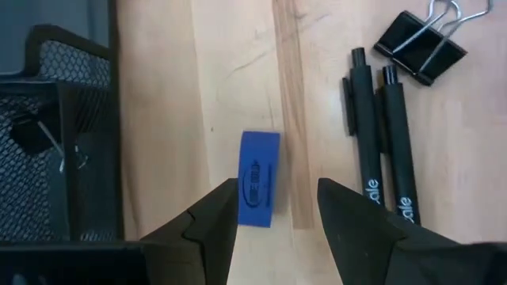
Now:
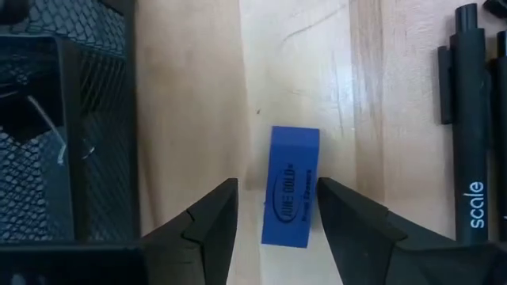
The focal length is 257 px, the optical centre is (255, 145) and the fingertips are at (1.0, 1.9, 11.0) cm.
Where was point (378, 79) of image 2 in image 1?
[300, 102]
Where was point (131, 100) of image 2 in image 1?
[115, 121]
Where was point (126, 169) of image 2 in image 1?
[111, 176]
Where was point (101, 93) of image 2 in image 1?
[91, 118]
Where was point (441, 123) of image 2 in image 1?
[349, 135]
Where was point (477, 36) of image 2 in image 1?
[365, 71]
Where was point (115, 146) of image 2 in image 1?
[102, 157]
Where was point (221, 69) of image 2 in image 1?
[183, 96]
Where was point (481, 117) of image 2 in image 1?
[373, 131]
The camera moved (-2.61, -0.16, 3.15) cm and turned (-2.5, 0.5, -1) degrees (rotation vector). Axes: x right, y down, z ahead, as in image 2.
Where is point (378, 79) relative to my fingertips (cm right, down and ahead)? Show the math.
In image 1: (300, 102)
Lens distortion: small
Corrected for the turn = (300, 102) rotated by (2.5, -0.5, 1) degrees = (299, 91)
Parallax in x = 299 - 378 = -79 px
Pixels from centre = 299 - 255 = 44 px
Depth = (focal length · move right - pixels from centre · move ahead) / parallax = (257 · (-2.61) - 44 · 3.15) / (-79) = (-670.77 - 138.6) / (-79) = -809.37 / (-79) = 10.2 cm
Right of the camera = (x - centre x) · depth / focal length = (378 - 255) · 10.2 / 257 = 4.9 cm
Down from the camera = (y - centre y) · depth / focal length = (79 - 145) · 10.2 / 257 = -2.6 cm
From the fingertips = (right, down, depth) - fingertips = (4.9, -2.6, 10.2) - (1.0, 1.9, 11.0) = (3.9, -4.5, -0.8) cm
Would the fingertips close on that exact spot? no
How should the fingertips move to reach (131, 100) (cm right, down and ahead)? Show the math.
In image 1: (115, 121)
Lens distortion: small
Corrected for the turn = (115, 121) rotated by (2.5, -0.5, 1) degrees = (112, 107)
Parallax in x = 112 - 131 = -19 px
Pixels from centre = 112 - 255 = -143 px
Depth = (focal length · move right - pixels from centre · move ahead) / parallax = (257 · (-2.61) - (-143) · 3.15) / (-19) = (-670.77 - (-450.45)) / (-19) = -220.32 / (-19) = 11.6 cm
Right of the camera = (x - centre x) · depth / focal length = (131 - 255) · 11.6 / 257 = -5.6 cm
Down from the camera = (y - centre y) · depth / focal length = (100 - 145) · 11.6 / 257 = -2.0 cm
From the fingertips = (right, down, depth) - fingertips = (-5.6, -2.0, 11.6) - (1.0, 1.9, 11.0) = (-6.6, -3.9, 0.6) cm
Would the fingertips close on that exact spot? no
